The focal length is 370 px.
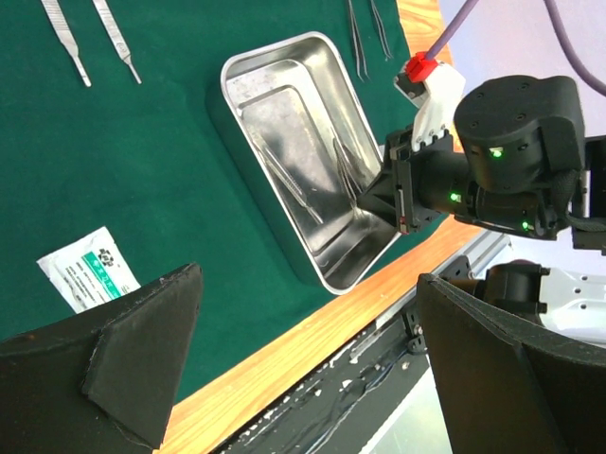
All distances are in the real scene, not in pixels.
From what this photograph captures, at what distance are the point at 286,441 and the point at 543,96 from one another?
35.9 cm

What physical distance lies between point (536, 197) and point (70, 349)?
0.291 meters

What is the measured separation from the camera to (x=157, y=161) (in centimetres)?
29.7

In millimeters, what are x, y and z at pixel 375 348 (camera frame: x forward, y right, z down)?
(459, 83, 147)

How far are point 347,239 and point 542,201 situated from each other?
0.700 ft

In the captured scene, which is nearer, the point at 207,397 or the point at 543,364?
the point at 543,364

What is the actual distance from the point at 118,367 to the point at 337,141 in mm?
383

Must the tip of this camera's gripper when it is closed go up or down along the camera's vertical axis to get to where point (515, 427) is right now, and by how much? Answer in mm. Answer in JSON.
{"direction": "down", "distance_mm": 23}

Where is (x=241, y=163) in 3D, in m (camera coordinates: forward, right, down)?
(0.333, -0.060, -0.061)

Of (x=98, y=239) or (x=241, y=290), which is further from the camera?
(x=241, y=290)

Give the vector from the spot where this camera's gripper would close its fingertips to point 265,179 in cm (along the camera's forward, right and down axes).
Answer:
(17.0, -3.6, -6.3)

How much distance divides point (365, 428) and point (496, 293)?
9.10 inches

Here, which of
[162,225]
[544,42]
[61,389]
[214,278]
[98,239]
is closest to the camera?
[61,389]

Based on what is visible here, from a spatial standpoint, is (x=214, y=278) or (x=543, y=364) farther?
(x=214, y=278)

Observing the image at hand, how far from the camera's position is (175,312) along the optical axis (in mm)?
122

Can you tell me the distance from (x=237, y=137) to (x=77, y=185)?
0.416 feet

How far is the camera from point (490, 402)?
0.087 meters

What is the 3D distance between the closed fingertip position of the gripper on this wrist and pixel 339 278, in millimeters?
246

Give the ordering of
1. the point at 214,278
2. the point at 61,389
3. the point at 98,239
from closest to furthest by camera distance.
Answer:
the point at 61,389
the point at 98,239
the point at 214,278

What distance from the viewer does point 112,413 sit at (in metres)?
0.084

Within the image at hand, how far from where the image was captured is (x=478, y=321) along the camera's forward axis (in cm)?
9.3

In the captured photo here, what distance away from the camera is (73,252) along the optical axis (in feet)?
0.827

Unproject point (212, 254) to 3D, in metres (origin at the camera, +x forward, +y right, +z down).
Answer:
(0.321, -0.084, 0.021)

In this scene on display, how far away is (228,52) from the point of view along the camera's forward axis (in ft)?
1.149

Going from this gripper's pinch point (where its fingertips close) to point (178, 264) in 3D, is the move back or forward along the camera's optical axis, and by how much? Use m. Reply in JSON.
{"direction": "forward", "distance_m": 0.151}

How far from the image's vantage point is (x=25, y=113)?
0.793 ft

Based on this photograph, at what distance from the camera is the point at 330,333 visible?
0.410m
